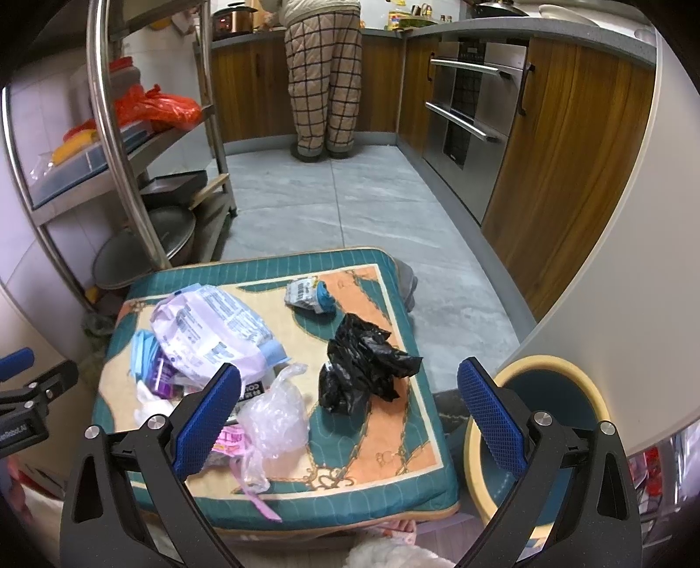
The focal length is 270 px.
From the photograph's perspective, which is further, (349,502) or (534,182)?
(534,182)

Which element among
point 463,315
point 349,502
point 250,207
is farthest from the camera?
point 250,207

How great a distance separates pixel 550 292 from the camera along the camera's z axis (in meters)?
0.483

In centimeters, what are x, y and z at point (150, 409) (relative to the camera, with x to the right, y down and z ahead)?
(-23.8, 14.4, 23.1)

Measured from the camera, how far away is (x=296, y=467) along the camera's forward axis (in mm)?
237

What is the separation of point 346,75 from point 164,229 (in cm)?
105.5

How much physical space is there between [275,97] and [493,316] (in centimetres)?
155.0

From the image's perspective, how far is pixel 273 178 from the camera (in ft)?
4.000

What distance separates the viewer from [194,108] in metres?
0.471

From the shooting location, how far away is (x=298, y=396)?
10.42 inches

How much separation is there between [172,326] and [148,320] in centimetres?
14.3

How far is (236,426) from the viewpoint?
0.246 meters

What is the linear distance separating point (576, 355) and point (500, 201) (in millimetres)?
488

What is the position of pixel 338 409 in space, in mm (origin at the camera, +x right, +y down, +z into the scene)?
(-12, 129, 267)

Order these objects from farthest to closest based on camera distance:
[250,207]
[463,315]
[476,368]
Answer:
[250,207] → [463,315] → [476,368]

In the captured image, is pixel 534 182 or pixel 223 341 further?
pixel 534 182

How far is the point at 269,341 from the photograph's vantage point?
0.304 m

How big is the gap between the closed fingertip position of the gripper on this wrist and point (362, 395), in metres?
0.183

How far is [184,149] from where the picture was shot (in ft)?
3.483

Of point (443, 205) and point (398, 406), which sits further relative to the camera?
point (443, 205)

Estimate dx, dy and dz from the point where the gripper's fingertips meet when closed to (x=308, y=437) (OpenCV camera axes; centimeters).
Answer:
(-4.7, 12.8, 13.3)

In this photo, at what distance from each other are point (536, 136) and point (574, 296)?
389mm

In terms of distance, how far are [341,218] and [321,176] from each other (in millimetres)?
399

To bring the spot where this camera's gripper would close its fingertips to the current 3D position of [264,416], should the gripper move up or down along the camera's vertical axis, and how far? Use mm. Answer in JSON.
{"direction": "down", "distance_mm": 87}

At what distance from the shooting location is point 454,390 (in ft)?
1.703

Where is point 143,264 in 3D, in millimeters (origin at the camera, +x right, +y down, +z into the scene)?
(-447, -52, 456)

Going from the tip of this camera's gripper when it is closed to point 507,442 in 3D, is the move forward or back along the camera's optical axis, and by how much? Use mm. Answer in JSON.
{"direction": "back", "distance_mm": 67}
